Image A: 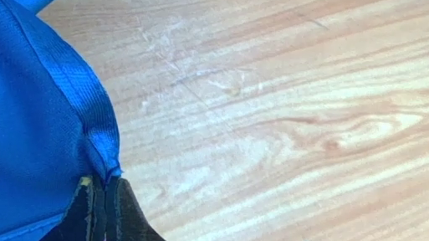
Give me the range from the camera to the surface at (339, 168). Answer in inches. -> 9 inches
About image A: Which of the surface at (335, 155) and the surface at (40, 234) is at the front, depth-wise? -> The surface at (40, 234)
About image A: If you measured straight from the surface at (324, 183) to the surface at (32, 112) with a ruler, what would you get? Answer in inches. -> 5 inches
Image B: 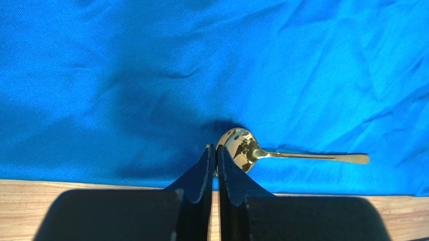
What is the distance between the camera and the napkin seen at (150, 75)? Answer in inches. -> 5 inches
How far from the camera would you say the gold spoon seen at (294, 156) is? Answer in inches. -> 8 inches
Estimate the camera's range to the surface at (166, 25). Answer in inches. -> 5 inches
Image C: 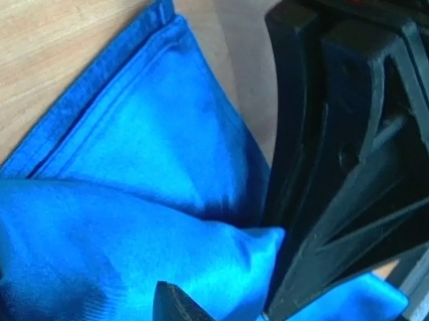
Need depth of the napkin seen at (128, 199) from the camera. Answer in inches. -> 9 inches
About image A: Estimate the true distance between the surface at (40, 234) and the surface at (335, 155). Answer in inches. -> 5 inches
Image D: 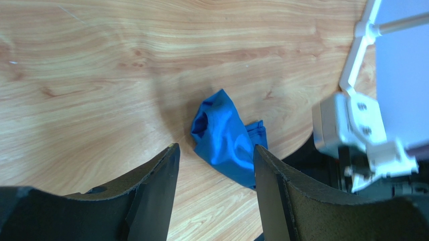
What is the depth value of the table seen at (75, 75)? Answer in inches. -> 7 inches
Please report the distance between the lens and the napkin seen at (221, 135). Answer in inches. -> 8 inches
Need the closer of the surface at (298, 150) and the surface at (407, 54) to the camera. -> The surface at (298, 150)
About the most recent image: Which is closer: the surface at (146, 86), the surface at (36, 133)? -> The surface at (36, 133)
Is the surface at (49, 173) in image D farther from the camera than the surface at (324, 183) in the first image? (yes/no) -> No
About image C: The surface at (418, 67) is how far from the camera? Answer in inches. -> 9 inches
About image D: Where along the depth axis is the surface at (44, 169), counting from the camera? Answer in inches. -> 6 inches
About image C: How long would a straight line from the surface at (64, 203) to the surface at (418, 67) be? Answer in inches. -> 5 inches
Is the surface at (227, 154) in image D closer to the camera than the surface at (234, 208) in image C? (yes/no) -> Yes
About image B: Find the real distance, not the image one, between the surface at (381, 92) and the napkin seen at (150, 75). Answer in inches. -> 9 inches
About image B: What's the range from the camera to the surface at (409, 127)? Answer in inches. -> 10 inches
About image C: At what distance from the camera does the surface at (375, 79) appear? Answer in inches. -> 8 inches
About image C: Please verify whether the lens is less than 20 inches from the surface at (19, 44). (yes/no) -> Yes
